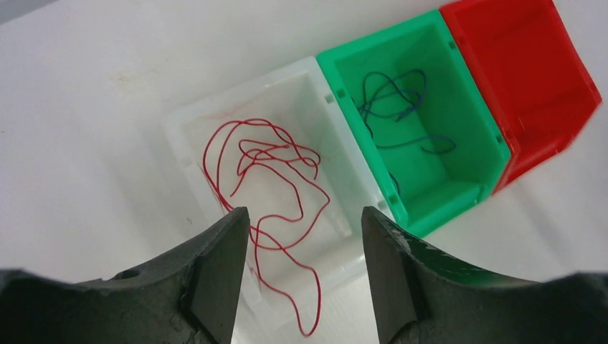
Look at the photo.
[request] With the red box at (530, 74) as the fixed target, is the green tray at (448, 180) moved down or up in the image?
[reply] Up.
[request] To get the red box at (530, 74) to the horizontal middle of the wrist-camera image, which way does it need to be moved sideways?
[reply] Left.
